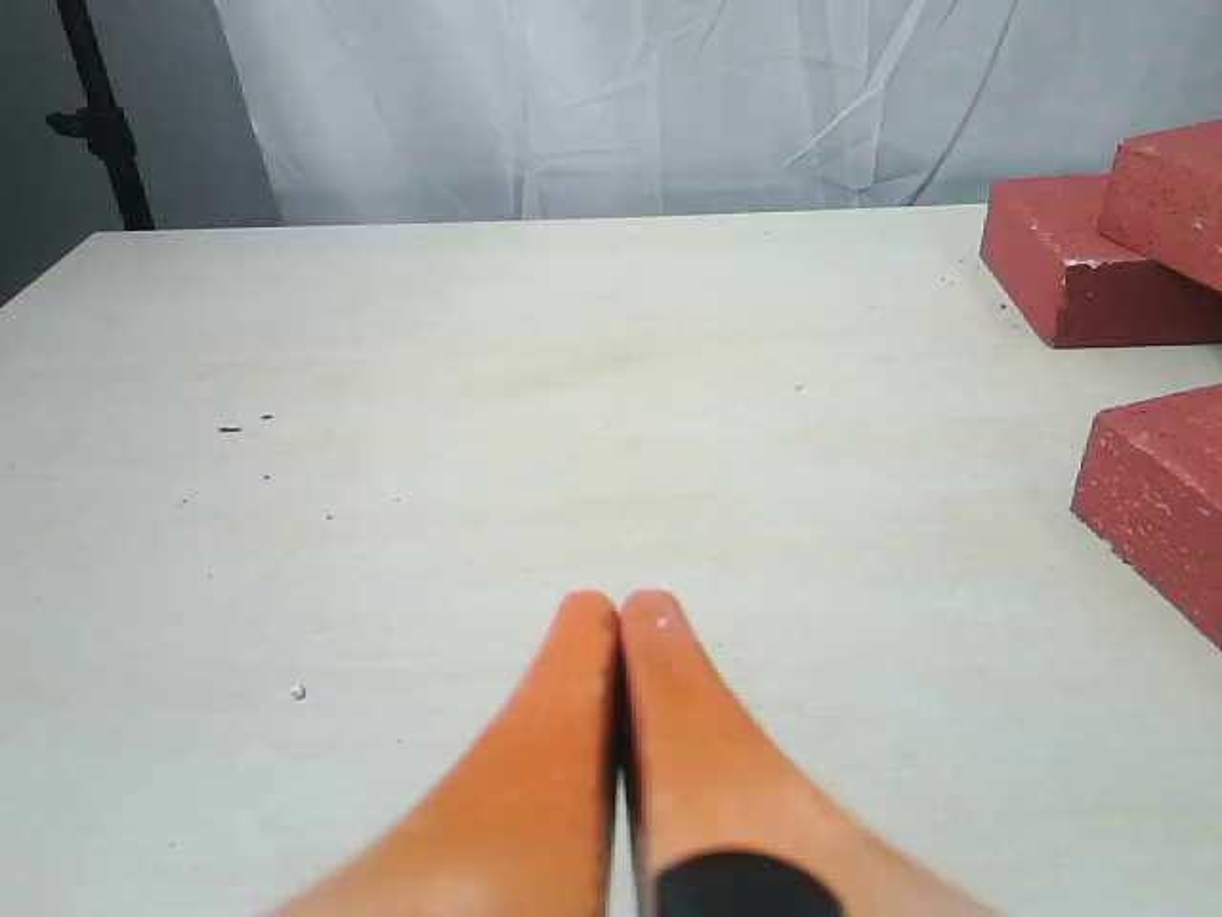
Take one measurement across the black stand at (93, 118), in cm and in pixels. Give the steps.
Actual size ~ 5.1 cm
Opposite edges: (55, 132), (120, 109)
Size in pixels = sqrt((120 - 55)**2 + (132 - 109)**2) = 69 px
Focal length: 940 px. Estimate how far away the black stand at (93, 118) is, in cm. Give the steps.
Depth = focal length * actual size / size in pixels = 940 * 5.1 / 69 = 69.5 cm
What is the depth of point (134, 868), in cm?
27.7
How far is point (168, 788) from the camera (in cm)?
29.9
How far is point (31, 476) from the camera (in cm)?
44.3
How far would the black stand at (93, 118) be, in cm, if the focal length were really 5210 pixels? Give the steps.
Depth = focal length * actual size / size in pixels = 5210 * 5.1 / 69 = 385.1 cm
